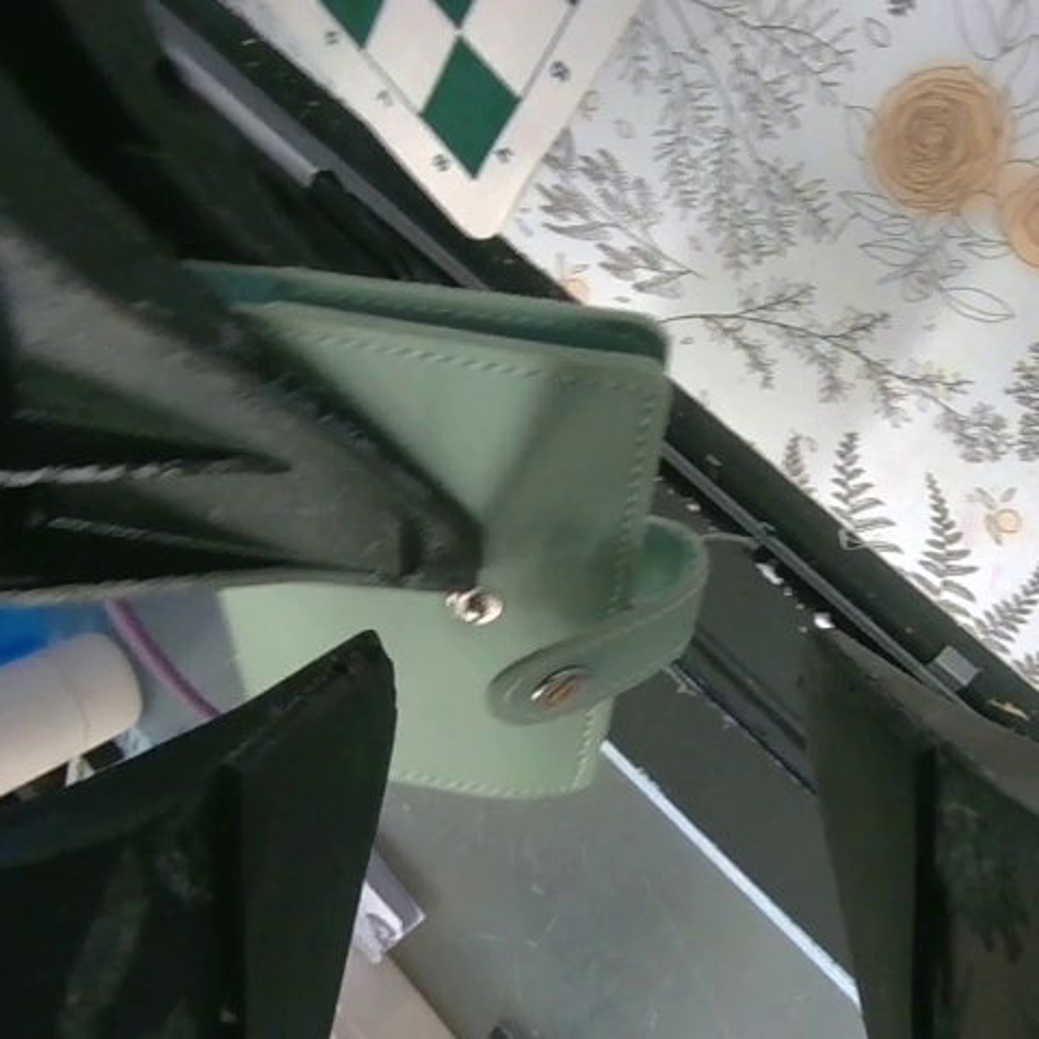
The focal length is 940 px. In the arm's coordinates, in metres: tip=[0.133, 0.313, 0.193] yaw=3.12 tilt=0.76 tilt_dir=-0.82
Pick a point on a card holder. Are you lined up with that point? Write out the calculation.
Card holder: at (509, 444)
Going straight down, the gripper lands at: (633, 619)
Offset right in the image ≈ -0.012 m
Offset up in the image ≈ 0.033 m
Image right, in the arm's axes = (cos(yaw), sin(yaw)) = (cos(3.12), sin(3.12)) = (-1.000, 0.022)
Image up, in the arm's axes = (-sin(yaw), cos(yaw)) = (-0.022, -1.000)
Move = offset right × image right + offset up × image up = -0.012 × (-1.000, 0.022) + 0.033 × (-0.022, -1.000) = (0.011, -0.033) m
Goal = tip + move = (0.133, 0.313) + (0.011, -0.033) = (0.144, 0.280) m
Distance to move = √(0.011² + (-0.033)²) = 0.035 m
Lined up (within 0.02 m)? 0.035 ≥ 0.02, so no
